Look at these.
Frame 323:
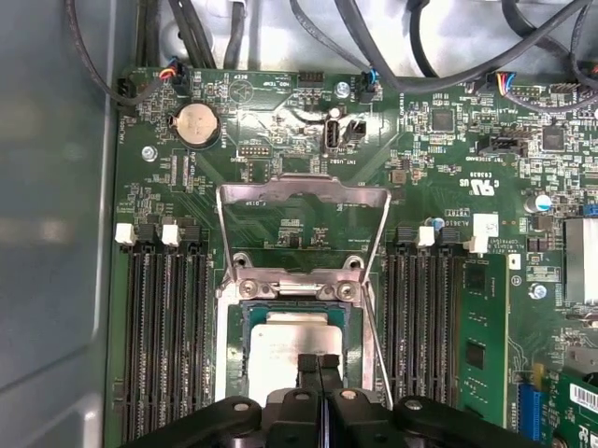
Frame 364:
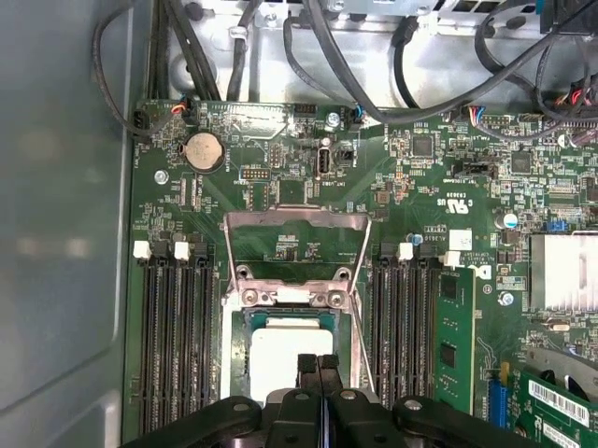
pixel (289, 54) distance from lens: 15.9 cm.
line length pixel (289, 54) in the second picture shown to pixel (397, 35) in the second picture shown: 9.8 cm.
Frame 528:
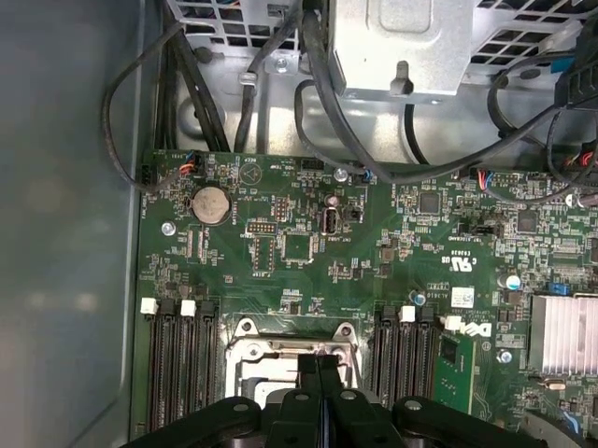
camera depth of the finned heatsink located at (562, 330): 20.2 cm.
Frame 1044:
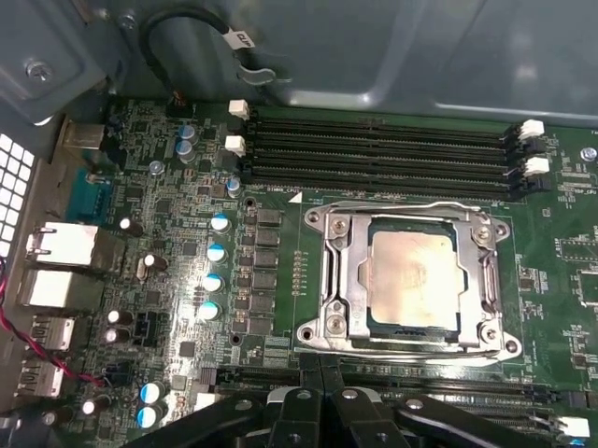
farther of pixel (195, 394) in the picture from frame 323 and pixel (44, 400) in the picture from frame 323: Pixel (195, 394) in the picture from frame 323.
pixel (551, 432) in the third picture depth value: 17.2 cm.
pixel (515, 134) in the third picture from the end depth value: 21.3 cm.
